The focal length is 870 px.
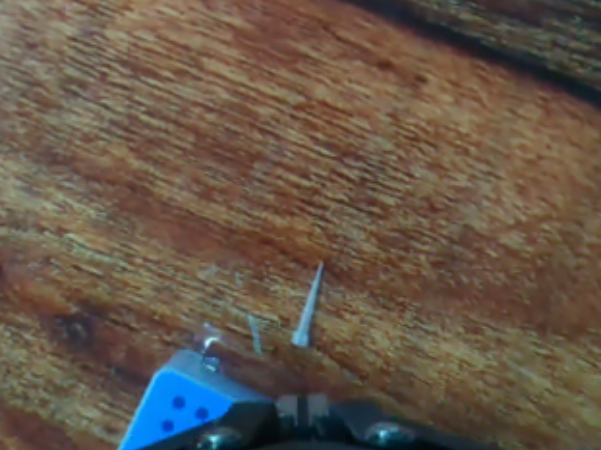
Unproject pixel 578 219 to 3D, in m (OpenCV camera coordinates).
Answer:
(0.105, -0.002, 0.330)

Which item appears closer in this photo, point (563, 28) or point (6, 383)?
point (563, 28)

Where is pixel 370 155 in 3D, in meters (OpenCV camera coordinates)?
(0.027, -0.027, 0.331)

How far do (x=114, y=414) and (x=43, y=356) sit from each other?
0.036 meters

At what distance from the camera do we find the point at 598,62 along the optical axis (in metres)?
0.324

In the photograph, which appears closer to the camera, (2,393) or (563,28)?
(563,28)

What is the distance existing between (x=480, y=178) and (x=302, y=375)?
0.102m

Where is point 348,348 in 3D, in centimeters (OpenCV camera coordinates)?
(1.9, 4.7, 33.8)

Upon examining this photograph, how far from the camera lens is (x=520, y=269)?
332 mm

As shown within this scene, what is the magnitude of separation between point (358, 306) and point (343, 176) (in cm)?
5.0

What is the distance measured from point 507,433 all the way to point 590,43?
5.96 inches

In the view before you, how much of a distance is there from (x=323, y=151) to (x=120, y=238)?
8.5 cm

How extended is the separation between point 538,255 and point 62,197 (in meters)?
0.183

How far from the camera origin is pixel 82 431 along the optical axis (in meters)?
0.346

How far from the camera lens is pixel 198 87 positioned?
0.331 meters

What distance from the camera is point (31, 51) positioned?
1.091 feet

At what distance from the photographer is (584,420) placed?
33.7 cm

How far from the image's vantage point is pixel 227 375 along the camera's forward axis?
34.1 cm

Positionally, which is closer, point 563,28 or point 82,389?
point 563,28

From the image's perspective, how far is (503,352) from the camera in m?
0.336

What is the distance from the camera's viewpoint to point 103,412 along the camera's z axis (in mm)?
344
